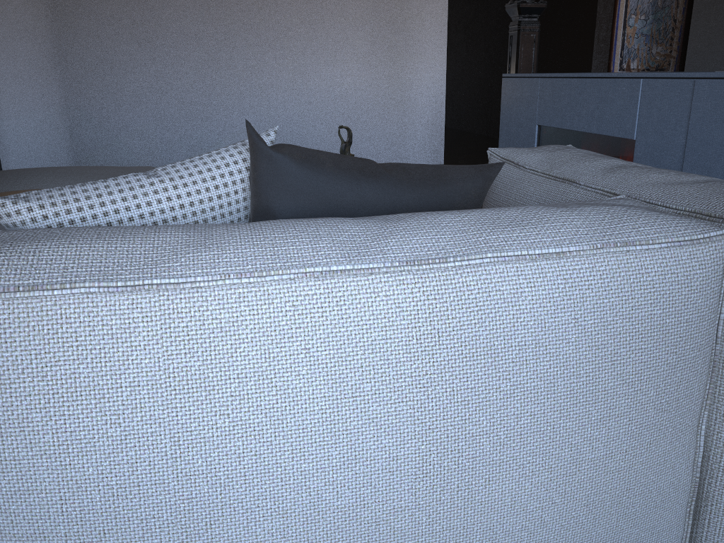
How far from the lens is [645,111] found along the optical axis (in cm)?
257

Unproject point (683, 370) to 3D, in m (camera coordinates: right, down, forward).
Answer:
(0.45, 0.13, 0.87)

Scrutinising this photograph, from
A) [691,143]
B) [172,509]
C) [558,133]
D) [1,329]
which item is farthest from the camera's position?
[558,133]

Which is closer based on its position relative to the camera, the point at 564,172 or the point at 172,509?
the point at 172,509

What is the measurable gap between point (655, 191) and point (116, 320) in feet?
3.08

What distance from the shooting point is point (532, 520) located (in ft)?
2.78

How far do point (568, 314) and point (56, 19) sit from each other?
5.52 meters

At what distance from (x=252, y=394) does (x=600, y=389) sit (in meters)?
0.45

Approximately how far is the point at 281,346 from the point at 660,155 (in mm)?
2260

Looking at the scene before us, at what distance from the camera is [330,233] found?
814 mm

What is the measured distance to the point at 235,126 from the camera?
563 centimetres

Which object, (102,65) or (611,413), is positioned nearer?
(611,413)

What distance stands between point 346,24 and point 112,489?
5456 millimetres

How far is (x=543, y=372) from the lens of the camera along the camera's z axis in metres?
0.80

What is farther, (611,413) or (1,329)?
(611,413)

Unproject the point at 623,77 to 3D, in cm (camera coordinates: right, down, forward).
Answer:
(113, -85, 271)

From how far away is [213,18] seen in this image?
5.33 metres

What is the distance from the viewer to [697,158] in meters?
2.30

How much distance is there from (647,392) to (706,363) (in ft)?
0.37

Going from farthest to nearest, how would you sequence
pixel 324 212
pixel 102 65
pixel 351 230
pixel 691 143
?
pixel 102 65 > pixel 691 143 > pixel 324 212 > pixel 351 230

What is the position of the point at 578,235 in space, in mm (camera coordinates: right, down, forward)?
(288, -54, 833)

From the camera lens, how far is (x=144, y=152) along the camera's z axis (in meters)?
5.53

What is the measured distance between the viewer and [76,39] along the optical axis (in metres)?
5.16
